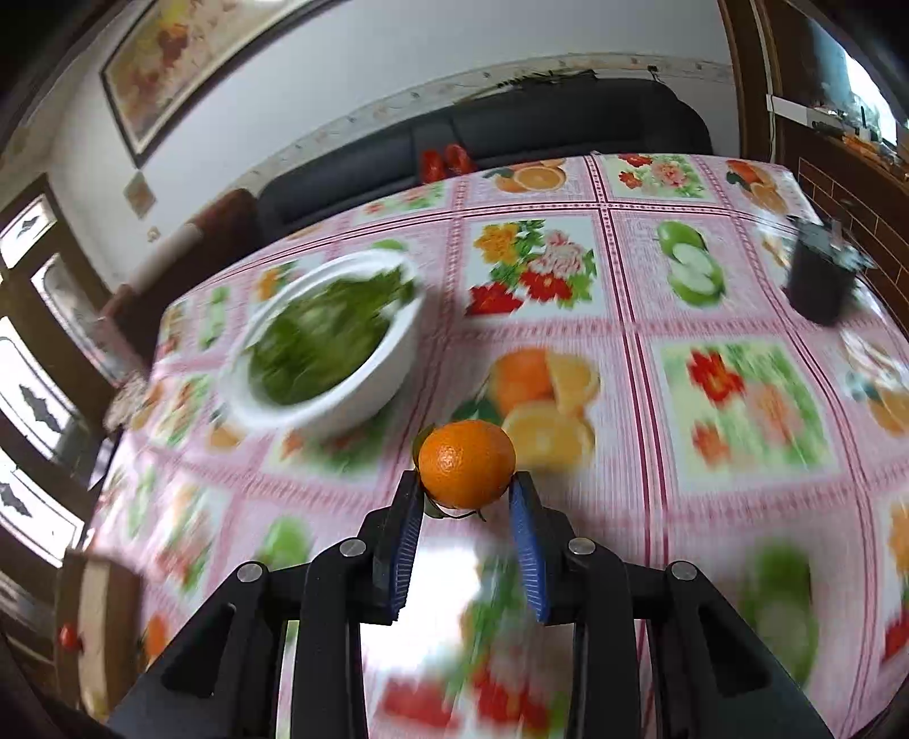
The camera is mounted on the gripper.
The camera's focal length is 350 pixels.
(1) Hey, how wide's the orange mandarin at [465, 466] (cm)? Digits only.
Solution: 3.4
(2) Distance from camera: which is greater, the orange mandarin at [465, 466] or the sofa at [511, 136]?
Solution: sofa
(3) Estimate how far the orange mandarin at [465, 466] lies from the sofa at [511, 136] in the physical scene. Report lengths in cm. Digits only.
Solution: 120.0
